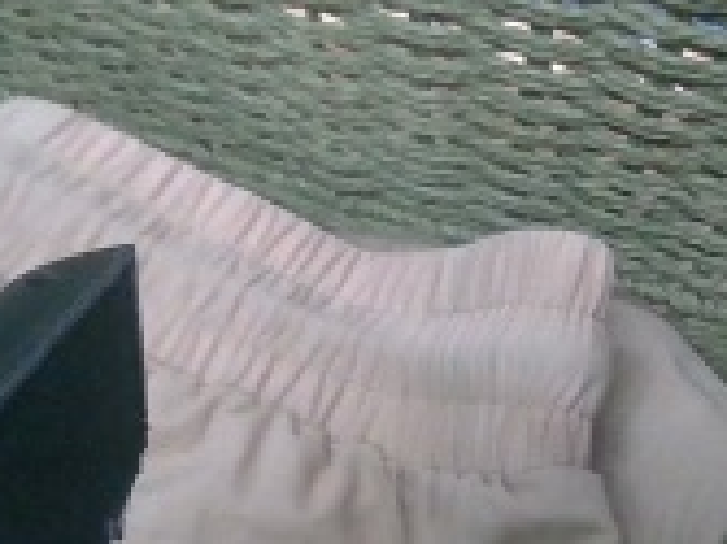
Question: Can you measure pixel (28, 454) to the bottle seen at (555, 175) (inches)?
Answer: No bottle in view.

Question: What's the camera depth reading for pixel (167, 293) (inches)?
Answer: 8.7 in.

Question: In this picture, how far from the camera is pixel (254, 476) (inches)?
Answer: 7.7 in.

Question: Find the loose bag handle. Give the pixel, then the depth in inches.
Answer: No loose bag handle in this image.

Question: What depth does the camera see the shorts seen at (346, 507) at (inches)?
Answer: 7.6 in.

